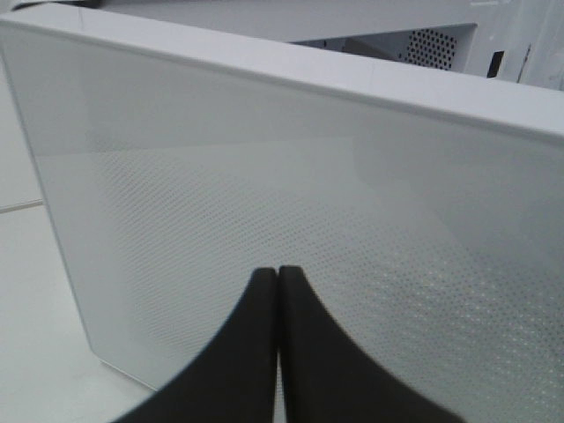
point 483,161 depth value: 13 cm
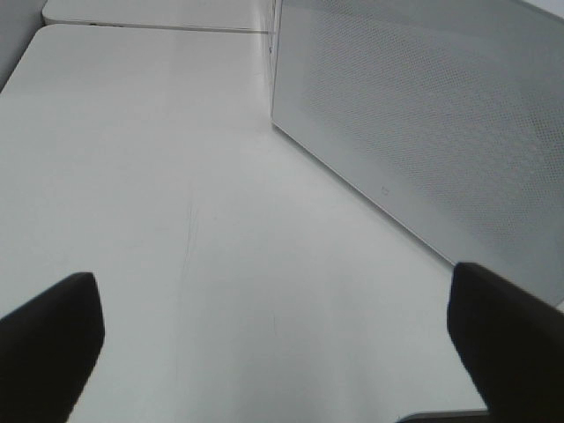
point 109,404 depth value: 32 cm
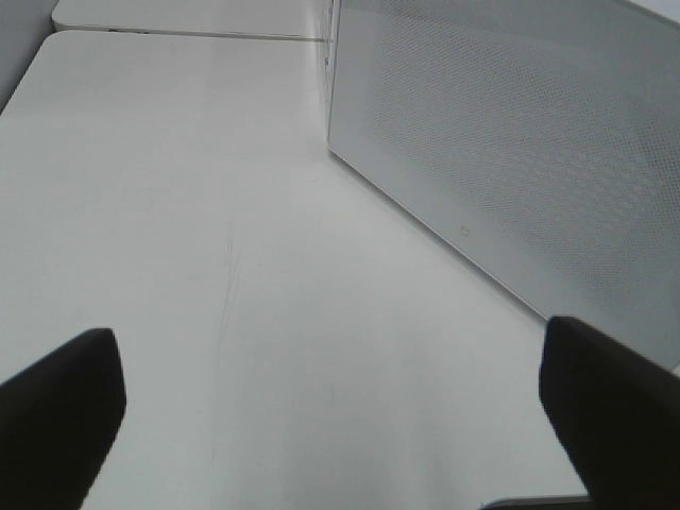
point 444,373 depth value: 39 cm
